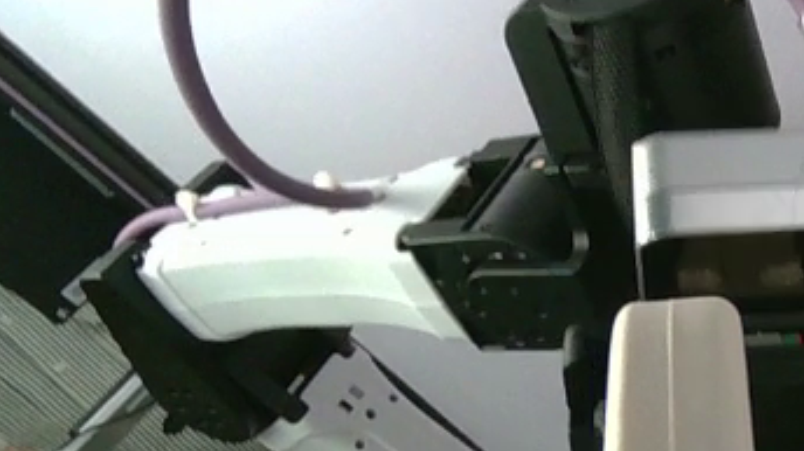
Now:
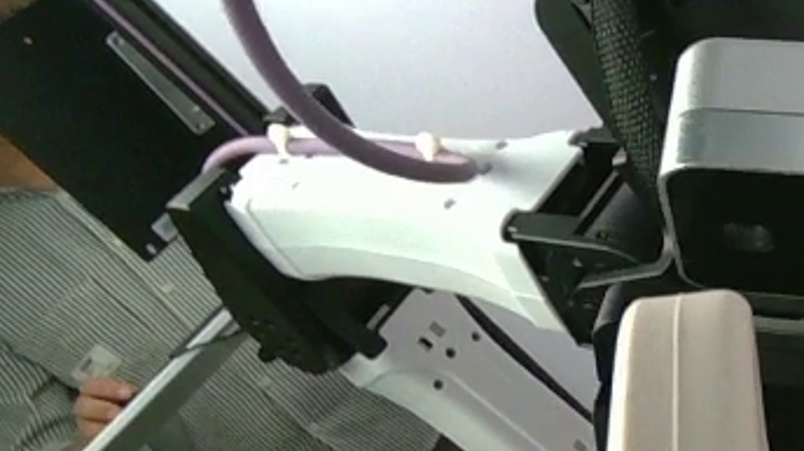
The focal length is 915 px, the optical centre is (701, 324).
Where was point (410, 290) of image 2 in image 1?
[326, 352]
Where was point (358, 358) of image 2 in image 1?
[280, 423]
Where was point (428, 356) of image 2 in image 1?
[349, 418]
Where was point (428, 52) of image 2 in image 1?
[336, 125]
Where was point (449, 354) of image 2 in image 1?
[369, 415]
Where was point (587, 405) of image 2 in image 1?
out of view
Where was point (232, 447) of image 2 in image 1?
out of view
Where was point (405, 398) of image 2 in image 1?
out of view
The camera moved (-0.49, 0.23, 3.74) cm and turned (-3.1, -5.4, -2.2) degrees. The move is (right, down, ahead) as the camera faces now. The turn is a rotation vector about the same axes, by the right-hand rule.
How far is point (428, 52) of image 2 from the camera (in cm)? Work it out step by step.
Same point in image 1: (336, 125)
Lens distortion: small
Corrected for the turn = (336, 125) rotated by (3.1, 5.4, 2.2) degrees = (437, 68)
Shift in y = 68 - 52 = 16 px
Pixels from centre = 68 - 324 = -256 px
Depth = (focal length * move down - pixels from centre * move ahead) / shift = (915 * 0.23 - (-256) * 3.74) / 16 = (210.45 - (-957.44)) / 16 = 1167.89 / 16 = 73.0 cm
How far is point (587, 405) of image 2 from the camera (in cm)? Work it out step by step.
Same point in image 1: out of view, so can't triangulate
Depth: about 93.9 cm
